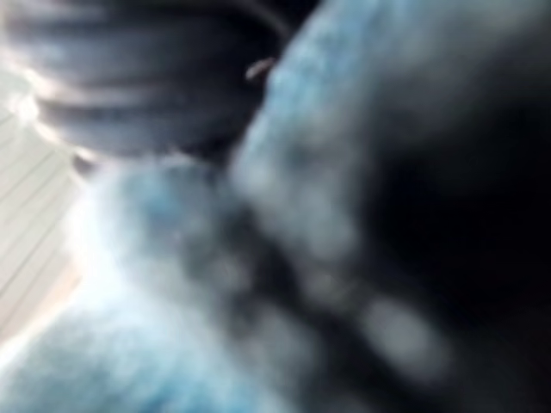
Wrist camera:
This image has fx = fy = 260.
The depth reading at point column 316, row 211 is 63 mm.
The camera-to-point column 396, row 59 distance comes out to 62 mm.
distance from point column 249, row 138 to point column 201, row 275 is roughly 34 mm
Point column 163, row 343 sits 63 mm from the camera.
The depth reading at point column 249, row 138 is 61 mm.
